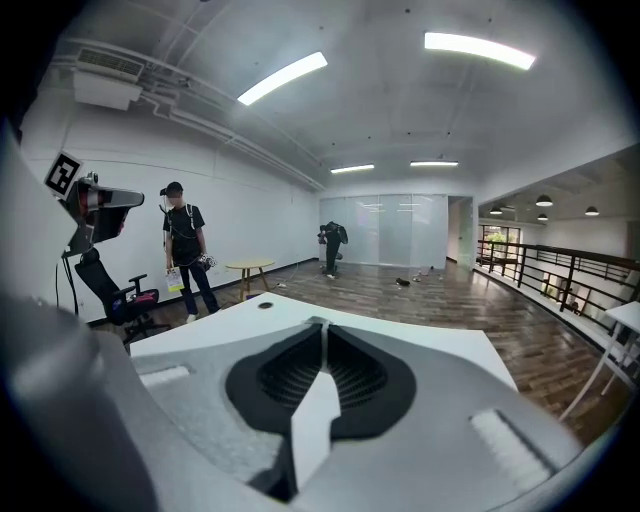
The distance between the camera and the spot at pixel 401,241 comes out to 4.23m.
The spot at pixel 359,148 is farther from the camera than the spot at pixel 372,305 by 1.35m.
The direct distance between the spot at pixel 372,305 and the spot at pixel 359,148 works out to 3.75m.
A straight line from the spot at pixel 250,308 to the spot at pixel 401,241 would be 4.54m long.
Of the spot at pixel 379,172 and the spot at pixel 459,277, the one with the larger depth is the spot at pixel 379,172.
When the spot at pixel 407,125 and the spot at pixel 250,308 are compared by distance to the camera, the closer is the spot at pixel 250,308.
